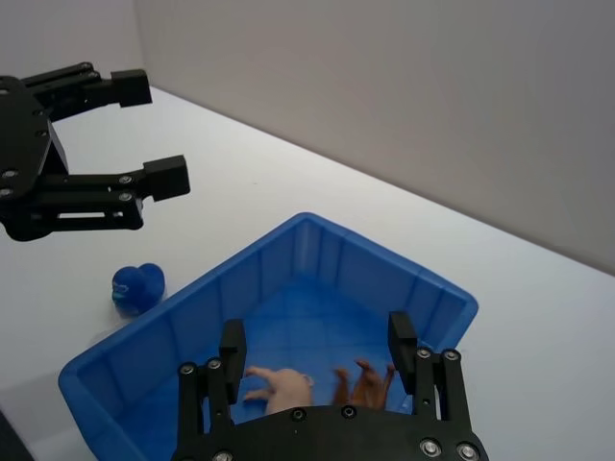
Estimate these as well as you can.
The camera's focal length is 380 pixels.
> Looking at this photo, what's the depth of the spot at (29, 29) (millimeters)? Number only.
637
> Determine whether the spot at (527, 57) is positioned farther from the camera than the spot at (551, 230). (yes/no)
no
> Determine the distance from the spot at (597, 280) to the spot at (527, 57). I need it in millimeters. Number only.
265
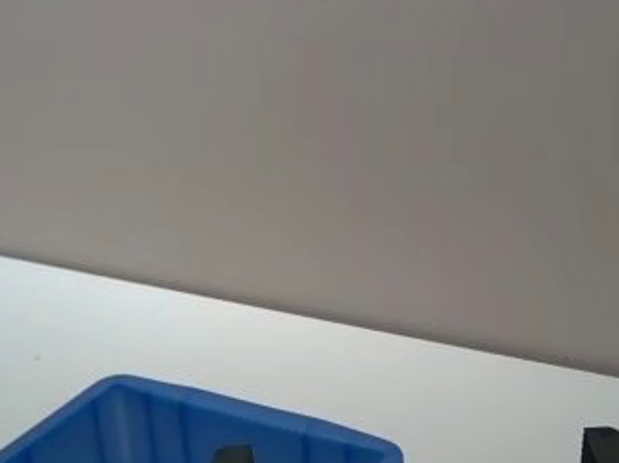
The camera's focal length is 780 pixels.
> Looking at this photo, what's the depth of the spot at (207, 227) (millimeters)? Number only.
683
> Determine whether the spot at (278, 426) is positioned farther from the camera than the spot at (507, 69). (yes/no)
no
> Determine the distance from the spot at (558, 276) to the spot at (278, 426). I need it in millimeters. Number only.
266
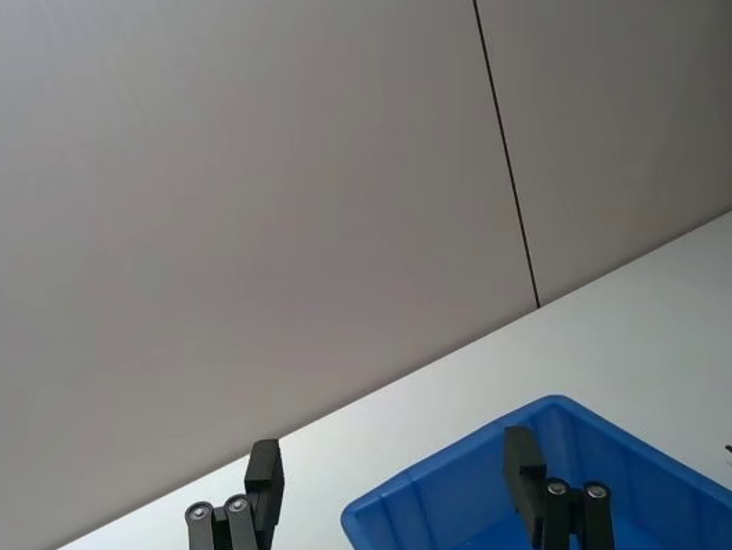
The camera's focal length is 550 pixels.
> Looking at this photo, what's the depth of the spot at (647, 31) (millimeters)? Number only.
657
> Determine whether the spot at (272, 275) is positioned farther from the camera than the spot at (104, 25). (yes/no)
yes
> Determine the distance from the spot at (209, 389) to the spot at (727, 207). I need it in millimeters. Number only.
742
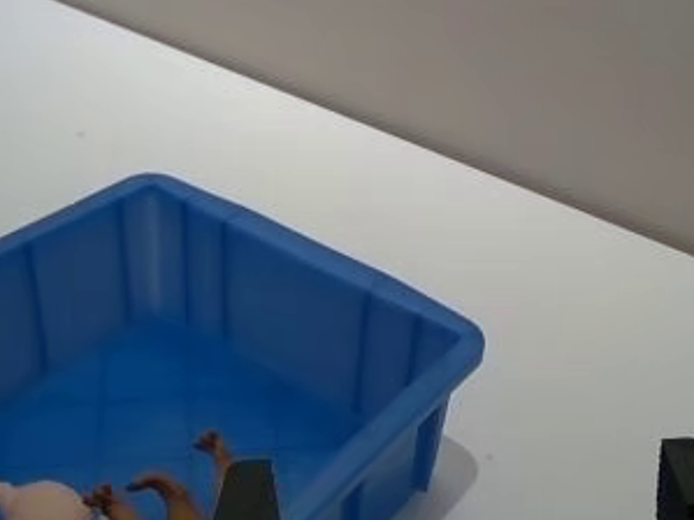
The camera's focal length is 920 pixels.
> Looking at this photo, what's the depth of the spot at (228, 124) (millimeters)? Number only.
614
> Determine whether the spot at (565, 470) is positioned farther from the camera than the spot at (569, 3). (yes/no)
no
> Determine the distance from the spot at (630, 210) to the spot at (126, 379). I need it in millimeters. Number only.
316
